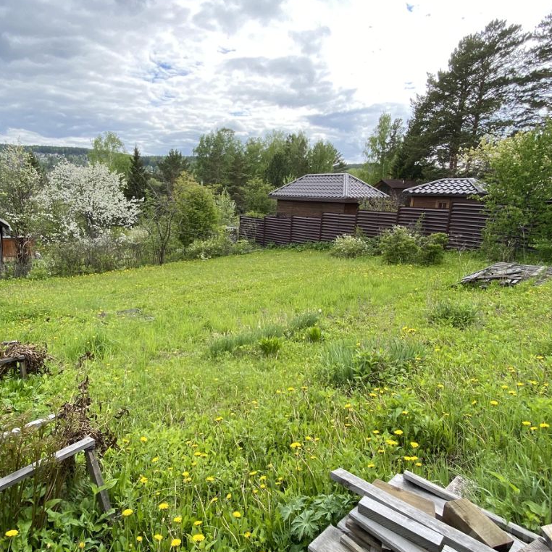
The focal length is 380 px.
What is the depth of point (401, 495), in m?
1.906
